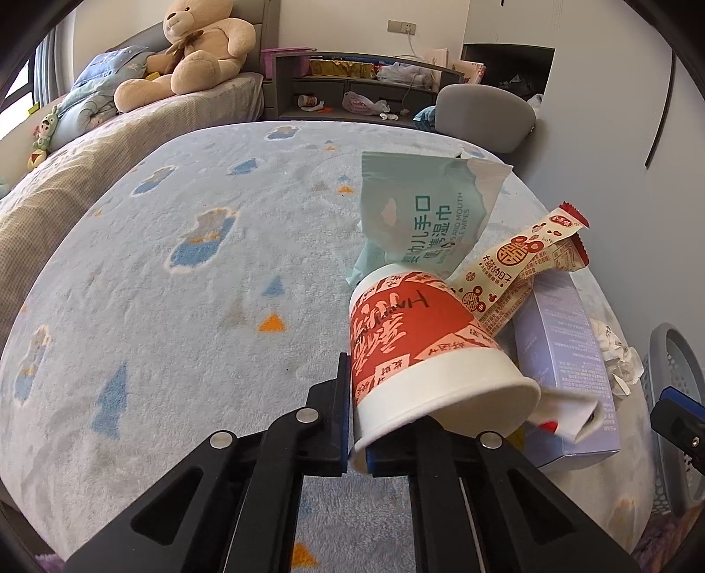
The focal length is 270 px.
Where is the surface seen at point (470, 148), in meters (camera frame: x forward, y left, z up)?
(0.433, -0.226, 0.297)

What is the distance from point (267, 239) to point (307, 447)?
17.6 cm

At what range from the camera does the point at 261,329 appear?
155mm

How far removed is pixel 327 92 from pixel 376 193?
145.2cm

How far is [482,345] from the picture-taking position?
0.262ft

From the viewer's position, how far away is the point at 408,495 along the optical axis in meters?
0.104

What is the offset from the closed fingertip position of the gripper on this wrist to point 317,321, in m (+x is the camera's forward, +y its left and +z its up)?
(0.033, 0.022, 0.023)

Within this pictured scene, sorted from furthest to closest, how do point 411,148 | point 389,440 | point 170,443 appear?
point 411,148 → point 170,443 → point 389,440

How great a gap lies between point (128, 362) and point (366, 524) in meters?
0.169

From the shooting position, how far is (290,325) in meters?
0.159

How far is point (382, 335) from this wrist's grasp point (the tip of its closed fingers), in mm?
43

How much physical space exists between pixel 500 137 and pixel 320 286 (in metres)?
0.894

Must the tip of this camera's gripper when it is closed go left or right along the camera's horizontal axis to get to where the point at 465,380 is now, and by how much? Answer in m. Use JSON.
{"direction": "right", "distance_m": 0.031}

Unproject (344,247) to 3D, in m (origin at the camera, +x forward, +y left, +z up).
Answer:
(0.207, 0.007, 0.041)

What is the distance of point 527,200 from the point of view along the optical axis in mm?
316

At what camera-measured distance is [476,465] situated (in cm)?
6.1

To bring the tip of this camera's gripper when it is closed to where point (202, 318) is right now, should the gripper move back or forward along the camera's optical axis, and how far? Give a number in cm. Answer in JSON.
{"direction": "forward", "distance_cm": 2.5}

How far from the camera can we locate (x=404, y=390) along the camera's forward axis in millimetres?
73

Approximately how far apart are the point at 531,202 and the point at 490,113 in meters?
0.543

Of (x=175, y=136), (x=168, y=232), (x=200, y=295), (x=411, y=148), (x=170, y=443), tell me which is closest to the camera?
(x=170, y=443)

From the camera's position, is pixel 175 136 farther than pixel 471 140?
No

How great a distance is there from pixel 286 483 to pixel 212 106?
110.3 centimetres

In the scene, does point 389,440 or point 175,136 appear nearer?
point 389,440

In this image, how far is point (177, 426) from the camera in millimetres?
111

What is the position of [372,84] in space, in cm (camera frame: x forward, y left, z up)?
(108.3, -9.4, 112.7)

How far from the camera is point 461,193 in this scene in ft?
0.343

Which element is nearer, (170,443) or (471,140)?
(170,443)
